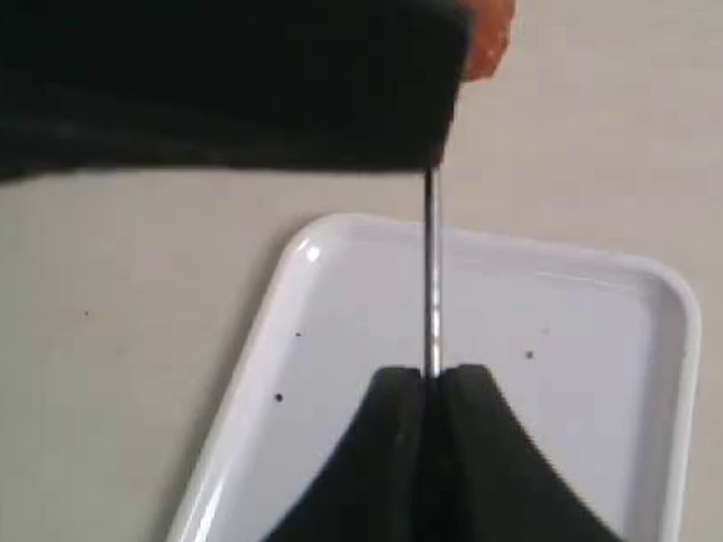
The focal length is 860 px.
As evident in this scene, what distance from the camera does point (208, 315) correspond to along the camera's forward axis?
427 mm

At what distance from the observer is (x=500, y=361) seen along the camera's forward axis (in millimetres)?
379

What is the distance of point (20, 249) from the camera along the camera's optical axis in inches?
18.68

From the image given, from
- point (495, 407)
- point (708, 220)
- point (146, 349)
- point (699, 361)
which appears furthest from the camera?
point (146, 349)

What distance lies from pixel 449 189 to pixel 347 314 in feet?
0.267

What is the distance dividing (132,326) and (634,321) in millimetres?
236

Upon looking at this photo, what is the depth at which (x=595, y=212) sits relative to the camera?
0.404m

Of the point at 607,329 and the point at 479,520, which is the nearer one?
the point at 479,520

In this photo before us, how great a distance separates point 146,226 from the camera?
46.3 cm

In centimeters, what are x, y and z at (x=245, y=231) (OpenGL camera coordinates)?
(-5.9, 2.0, -44.6)

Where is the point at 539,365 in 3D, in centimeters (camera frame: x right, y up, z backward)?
(7.6, -4.0, -37.4)

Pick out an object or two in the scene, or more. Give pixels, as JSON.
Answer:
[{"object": "skewer", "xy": [433, 263]}]

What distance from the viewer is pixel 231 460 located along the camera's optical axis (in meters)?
0.385

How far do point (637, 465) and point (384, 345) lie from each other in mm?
119

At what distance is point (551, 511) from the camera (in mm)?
82

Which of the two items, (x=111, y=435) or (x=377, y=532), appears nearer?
(x=377, y=532)

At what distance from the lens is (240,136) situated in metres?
0.102

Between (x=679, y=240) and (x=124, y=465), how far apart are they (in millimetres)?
267
